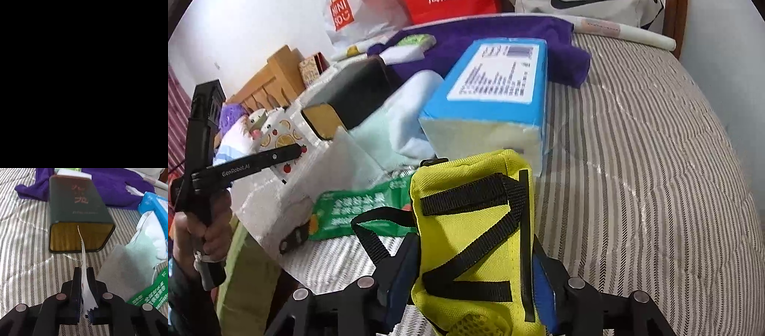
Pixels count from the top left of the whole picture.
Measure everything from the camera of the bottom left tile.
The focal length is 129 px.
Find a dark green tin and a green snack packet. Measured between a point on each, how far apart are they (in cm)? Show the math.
Dark green tin: at (78, 210), depth ≈ 14.7 cm
Green snack packet: at (156, 289), depth ≈ 16.7 cm
Offset in the image plane ≈ 16.6 cm
Depth offset = 16.7 − 14.7 = 2.0 cm
Distance = √(offset in the image plane² + depth offset²) = √(16.6² + 2.0²) = 16.7 cm
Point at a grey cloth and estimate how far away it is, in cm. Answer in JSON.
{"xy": [122, 266], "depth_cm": 17.6}
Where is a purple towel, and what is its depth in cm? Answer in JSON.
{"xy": [106, 185], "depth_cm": 34.1}
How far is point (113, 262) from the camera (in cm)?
17.2
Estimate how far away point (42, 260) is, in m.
0.165
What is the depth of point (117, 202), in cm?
27.3
